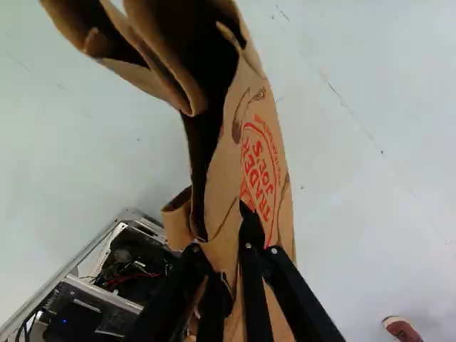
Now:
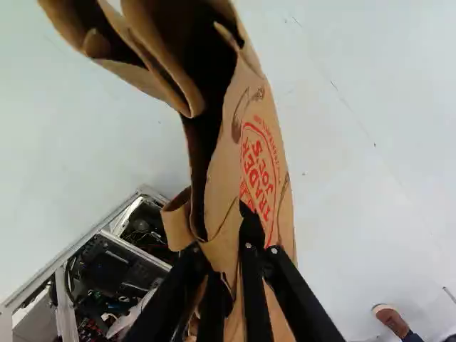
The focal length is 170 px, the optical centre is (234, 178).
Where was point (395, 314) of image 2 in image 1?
[407, 326]
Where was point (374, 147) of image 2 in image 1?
[380, 154]
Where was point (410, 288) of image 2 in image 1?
[423, 298]
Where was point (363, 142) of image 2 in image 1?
[368, 150]
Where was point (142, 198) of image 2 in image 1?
[123, 224]
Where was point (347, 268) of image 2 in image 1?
[354, 283]
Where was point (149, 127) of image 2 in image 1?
[128, 145]
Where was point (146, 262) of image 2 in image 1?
[120, 309]
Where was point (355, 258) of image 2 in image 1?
[363, 273]
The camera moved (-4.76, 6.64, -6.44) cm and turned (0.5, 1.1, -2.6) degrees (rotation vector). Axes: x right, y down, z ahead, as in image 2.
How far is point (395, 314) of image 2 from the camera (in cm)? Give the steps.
In image 1: (407, 326)
Lens distortion: too large to triangulate
Estimated depth ~ 93.5 cm
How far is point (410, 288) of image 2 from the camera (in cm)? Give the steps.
In image 1: (423, 298)
Lens distortion: too large to triangulate
Estimated depth ~ 92.1 cm
